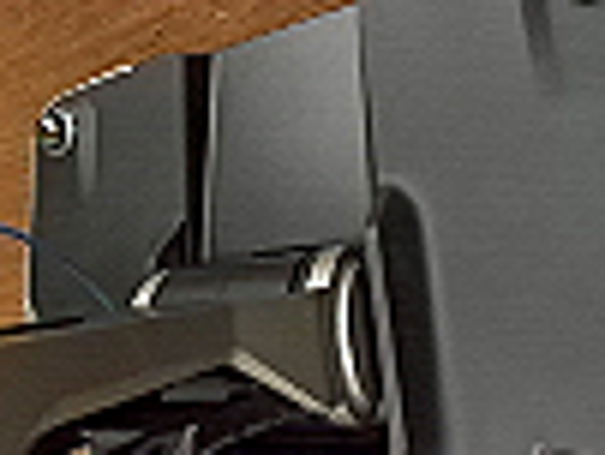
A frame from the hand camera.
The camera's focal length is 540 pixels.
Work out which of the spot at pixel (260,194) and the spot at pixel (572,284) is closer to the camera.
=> the spot at pixel (572,284)
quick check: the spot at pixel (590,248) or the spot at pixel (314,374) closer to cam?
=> the spot at pixel (314,374)
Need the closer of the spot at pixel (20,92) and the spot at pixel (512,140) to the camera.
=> the spot at pixel (512,140)
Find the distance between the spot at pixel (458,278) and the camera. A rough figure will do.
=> 392 mm
